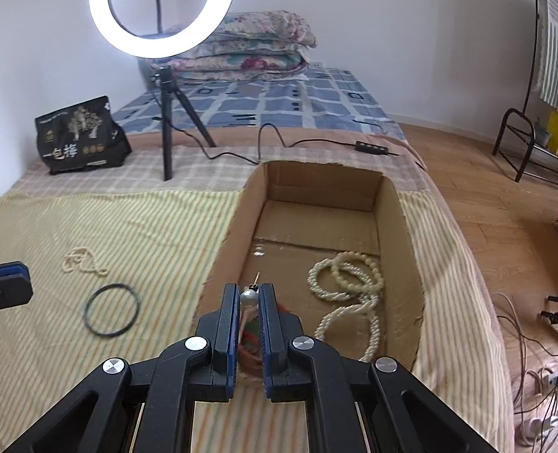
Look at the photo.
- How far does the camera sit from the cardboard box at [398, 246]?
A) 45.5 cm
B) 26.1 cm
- B) 26.1 cm
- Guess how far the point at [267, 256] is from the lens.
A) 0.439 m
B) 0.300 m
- B) 0.300 m
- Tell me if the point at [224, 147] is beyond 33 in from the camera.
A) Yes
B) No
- B) No
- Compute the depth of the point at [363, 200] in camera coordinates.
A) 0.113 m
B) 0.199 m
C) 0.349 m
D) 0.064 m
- C) 0.349 m
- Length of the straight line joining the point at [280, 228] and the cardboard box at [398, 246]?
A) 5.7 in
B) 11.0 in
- A) 5.7 in
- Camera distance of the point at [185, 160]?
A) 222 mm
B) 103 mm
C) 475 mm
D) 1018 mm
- C) 475 mm
